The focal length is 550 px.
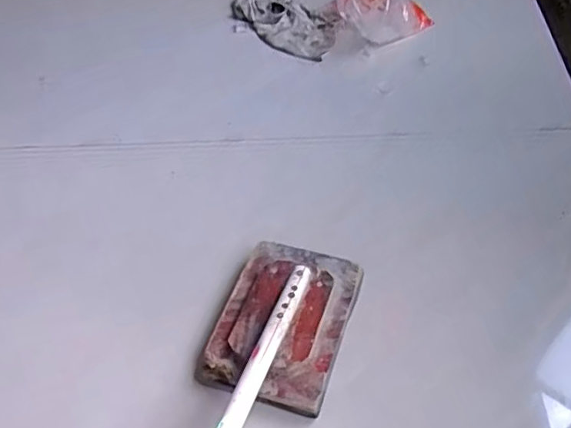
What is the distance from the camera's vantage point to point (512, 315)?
713mm

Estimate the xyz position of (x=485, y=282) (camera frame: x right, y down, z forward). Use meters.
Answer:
(0.286, 0.099, 0.759)

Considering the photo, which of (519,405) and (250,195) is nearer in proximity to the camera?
(519,405)

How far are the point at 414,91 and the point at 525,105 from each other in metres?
0.202

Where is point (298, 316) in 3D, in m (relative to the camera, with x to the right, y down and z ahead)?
(0.017, 0.131, 0.683)

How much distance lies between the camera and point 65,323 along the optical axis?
894mm

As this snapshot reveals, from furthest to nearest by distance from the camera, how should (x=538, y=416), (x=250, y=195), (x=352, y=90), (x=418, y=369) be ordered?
(x=352, y=90)
(x=250, y=195)
(x=418, y=369)
(x=538, y=416)

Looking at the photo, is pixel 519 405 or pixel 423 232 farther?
pixel 423 232

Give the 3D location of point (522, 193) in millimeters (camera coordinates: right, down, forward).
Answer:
(372, -31, 845)

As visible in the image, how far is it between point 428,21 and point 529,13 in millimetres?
209

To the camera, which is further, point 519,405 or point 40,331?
point 40,331

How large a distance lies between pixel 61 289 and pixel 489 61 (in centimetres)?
91.2

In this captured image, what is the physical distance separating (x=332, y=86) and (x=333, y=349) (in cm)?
57.2

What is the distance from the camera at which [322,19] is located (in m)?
1.220

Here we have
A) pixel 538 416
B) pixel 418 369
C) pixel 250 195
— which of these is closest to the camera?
pixel 538 416

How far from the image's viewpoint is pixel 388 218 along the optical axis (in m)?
0.866

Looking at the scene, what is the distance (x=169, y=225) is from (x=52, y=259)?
0.700 ft

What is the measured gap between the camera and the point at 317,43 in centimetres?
118.0

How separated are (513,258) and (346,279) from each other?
24.9 cm

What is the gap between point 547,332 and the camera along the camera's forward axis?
68.8 centimetres

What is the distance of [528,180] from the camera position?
0.866 metres

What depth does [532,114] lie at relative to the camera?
3.189ft

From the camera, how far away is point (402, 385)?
67.9 centimetres
